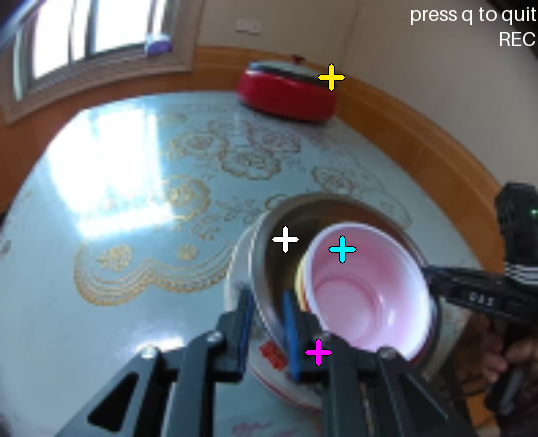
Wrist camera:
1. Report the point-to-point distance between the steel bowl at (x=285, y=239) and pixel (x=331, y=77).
approx. 176.9 centimetres
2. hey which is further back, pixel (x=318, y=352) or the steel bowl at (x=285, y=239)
the steel bowl at (x=285, y=239)
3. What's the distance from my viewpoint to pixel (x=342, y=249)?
approx. 17.5 centimetres
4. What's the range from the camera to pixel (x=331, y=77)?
approx. 139.9 centimetres
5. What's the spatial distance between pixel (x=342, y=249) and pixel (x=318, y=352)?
approx. 11.6 centimetres
